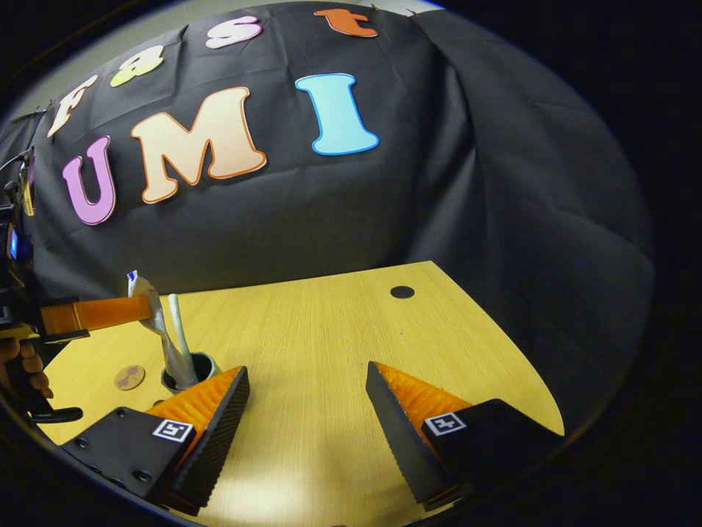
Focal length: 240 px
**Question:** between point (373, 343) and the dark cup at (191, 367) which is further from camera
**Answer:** point (373, 343)

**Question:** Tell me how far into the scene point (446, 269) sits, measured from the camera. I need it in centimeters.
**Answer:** around 71.0 centimeters

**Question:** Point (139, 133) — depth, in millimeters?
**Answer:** around 348 millimeters

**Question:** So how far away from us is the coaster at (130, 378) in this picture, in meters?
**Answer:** around 0.238 meters

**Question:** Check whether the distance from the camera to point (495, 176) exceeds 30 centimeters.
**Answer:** yes

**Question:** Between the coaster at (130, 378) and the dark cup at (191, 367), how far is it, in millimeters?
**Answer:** around 253 millimeters

